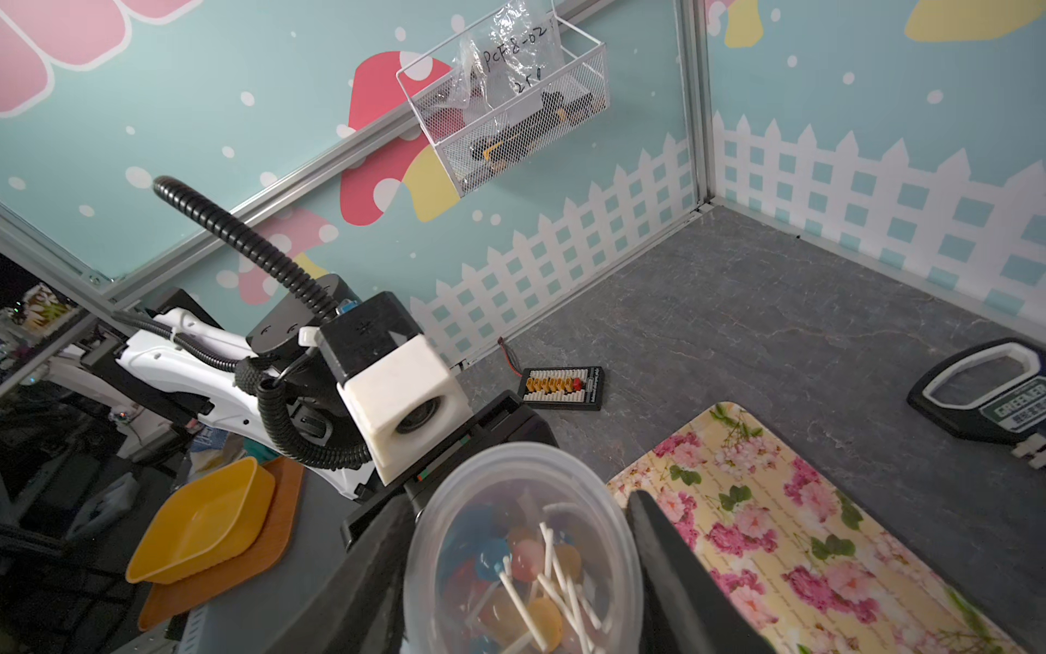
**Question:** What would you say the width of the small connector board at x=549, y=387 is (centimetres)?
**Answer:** 6.8

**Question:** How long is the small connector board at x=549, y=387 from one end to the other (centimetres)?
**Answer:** 14.1

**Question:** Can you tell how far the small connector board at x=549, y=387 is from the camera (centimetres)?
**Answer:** 61.5

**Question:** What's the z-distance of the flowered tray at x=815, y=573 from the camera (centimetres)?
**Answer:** 35.3

